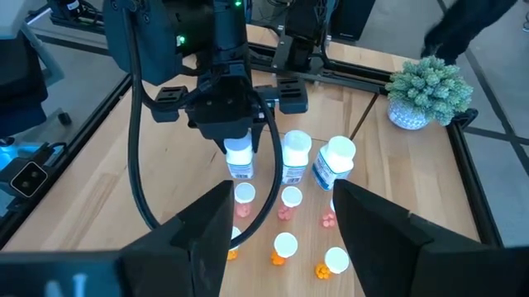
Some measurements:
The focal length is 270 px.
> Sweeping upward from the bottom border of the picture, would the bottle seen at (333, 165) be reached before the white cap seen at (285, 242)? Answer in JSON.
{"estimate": "no"}
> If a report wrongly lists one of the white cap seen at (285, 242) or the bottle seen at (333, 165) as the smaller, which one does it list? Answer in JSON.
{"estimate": "the bottle"}
